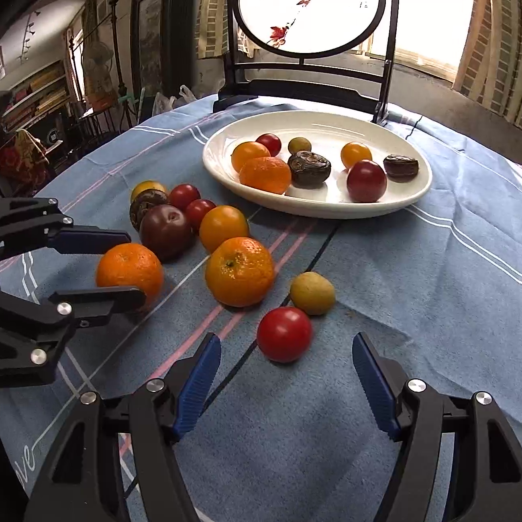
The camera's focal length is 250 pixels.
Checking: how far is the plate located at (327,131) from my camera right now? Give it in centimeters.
32.0 centimeters.
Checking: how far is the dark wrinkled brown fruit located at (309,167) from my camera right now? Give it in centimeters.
21.5 centimeters.
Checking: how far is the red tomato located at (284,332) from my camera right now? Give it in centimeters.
12.3 centimeters.
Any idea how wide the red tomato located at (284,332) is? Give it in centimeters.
2.9 centimeters.
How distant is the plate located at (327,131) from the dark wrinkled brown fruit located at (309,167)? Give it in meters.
0.158 meters.
